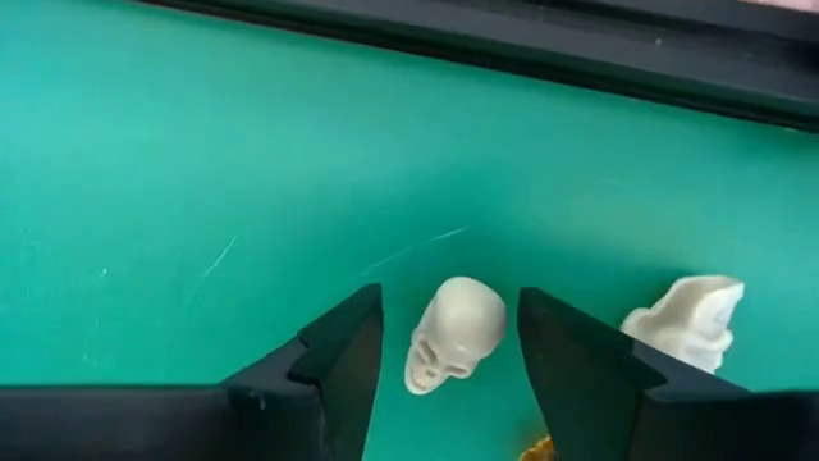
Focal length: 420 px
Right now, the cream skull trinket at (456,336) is 0.3 inches from the gripper tips.
